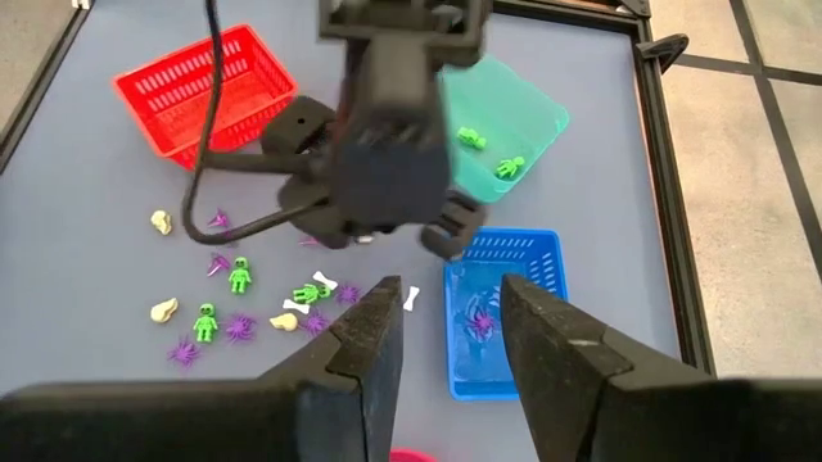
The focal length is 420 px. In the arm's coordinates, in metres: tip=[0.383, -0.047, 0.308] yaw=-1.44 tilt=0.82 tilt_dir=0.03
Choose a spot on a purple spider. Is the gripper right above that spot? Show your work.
Purple spider: at (184, 354)
Spot straight below the gripper: (386, 396)
Error right in the picture: about -0.184 m
Error up in the picture: about 0.033 m
Picture right, in the arm's axes = (cos(yaw), sin(yaw)) = (cos(-1.44), sin(-1.44)) = (0.130, -0.991)
Picture up, in the arm's axes = (-sin(yaw), cos(yaw)) = (0.991, 0.130)
Move = error right * picture right + error up * picture up = -0.184 * (0.130, -0.991) + 0.033 * (0.991, 0.130) = (0.009, 0.187) m
Target = tip + move = (0.383, -0.047) + (0.009, 0.187) = (0.392, 0.140) m
Distance to move = sqrt(0.009^2 + 0.187^2) = 0.187 m
Lined up (within 0.02 m)? 0.187 >= 0.02, so no
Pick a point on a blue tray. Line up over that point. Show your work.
Blue tray: at (506, 250)
Spot straight below the gripper: (386, 396)
Error right in the picture: about 0.118 m
Error up in the picture: about 0.138 m
Picture right, in the arm's axes = (cos(yaw), sin(yaw)) = (cos(-1.44), sin(-1.44)) = (0.130, -0.991)
Picture up, in the arm's axes = (-sin(yaw), cos(yaw)) = (0.991, 0.130)
Move = error right * picture right + error up * picture up = 0.118 * (0.130, -0.991) + 0.138 * (0.991, 0.130) = (0.152, -0.099) m
Target = tip + move = (0.383, -0.047) + (0.152, -0.099) = (0.535, -0.146) m
Distance to move = sqrt(0.152^2 + (-0.099)^2) = 0.181 m
Already lined up (within 0.02 m)? 0.181 >= 0.02, so no
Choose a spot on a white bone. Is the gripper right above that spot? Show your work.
White bone: at (321, 277)
Spot straight below the gripper: (386, 396)
Error right in the picture: about -0.067 m
Error up in the picture: about 0.110 m
Picture right, in the arm's axes = (cos(yaw), sin(yaw)) = (cos(-1.44), sin(-1.44)) = (0.130, -0.991)
Picture up, in the arm's axes = (-sin(yaw), cos(yaw)) = (0.991, 0.130)
Move = error right * picture right + error up * picture up = -0.067 * (0.130, -0.991) + 0.110 * (0.991, 0.130) = (0.100, 0.081) m
Target = tip + move = (0.383, -0.047) + (0.100, 0.081) = (0.483, 0.034) m
Distance to move = sqrt(0.100^2 + 0.081^2) = 0.129 m
Lined up (within 0.02 m)? 0.129 >= 0.02, so no
